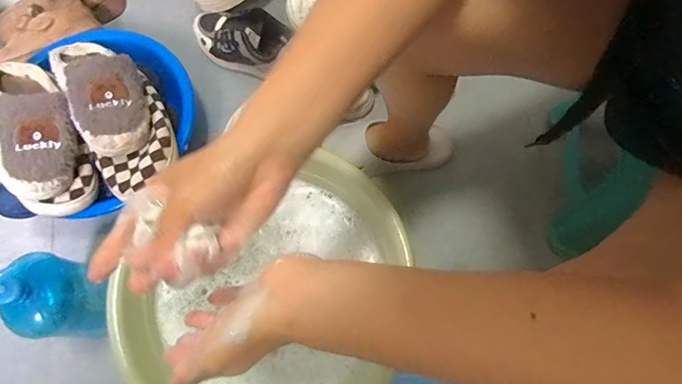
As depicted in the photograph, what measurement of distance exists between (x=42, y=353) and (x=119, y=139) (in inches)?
15.30

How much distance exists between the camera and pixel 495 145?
0.773 metres

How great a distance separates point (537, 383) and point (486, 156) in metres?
0.592

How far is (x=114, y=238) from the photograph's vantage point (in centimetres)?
30.6

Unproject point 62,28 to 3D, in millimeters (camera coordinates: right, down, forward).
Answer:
(-506, -298, 788)

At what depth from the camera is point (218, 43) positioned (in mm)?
812

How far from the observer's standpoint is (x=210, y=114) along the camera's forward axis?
33.17 inches

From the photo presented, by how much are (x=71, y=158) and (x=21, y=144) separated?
70mm

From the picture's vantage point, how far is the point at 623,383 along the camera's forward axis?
0.666 ft

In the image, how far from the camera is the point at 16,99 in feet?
2.087

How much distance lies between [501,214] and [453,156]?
0.130 metres

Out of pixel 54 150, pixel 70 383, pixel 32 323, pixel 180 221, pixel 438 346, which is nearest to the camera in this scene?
pixel 438 346

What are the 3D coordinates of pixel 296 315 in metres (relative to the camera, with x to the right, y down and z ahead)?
(-0.025, 0.072, 0.251)

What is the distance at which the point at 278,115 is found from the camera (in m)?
0.287

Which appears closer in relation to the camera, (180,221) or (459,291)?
(459,291)

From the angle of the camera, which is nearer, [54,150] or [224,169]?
[224,169]

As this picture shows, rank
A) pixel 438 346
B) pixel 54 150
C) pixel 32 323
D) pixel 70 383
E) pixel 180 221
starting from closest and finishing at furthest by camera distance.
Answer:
pixel 438 346
pixel 180 221
pixel 32 323
pixel 54 150
pixel 70 383

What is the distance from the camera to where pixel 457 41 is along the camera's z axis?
37.9 cm

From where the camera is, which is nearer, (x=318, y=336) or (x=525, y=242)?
(x=318, y=336)

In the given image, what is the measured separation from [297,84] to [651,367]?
245 mm

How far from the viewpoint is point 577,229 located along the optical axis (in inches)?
27.60

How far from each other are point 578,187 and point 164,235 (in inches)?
26.63

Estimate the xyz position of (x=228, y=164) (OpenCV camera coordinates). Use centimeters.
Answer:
(-7.3, -1.8, 28.1)
